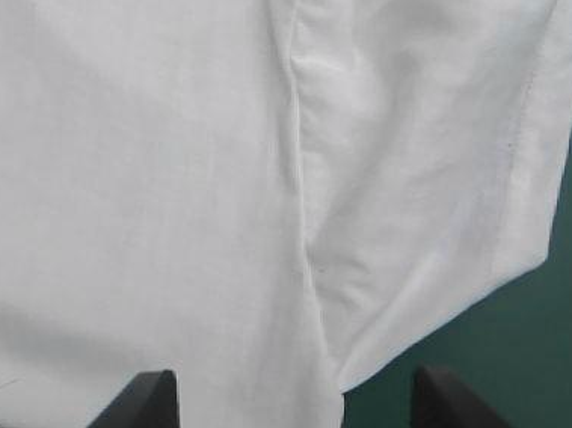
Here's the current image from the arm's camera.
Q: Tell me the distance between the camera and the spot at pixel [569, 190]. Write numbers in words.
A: twenty-nine centimetres
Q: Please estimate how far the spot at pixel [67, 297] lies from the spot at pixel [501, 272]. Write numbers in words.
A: seventeen centimetres
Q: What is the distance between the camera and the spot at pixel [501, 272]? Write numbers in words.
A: twenty-eight centimetres
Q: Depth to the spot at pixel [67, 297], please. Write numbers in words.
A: twenty-nine centimetres
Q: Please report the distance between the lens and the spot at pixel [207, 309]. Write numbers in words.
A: twenty-nine centimetres
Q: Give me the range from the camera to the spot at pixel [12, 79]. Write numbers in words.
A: thirty centimetres
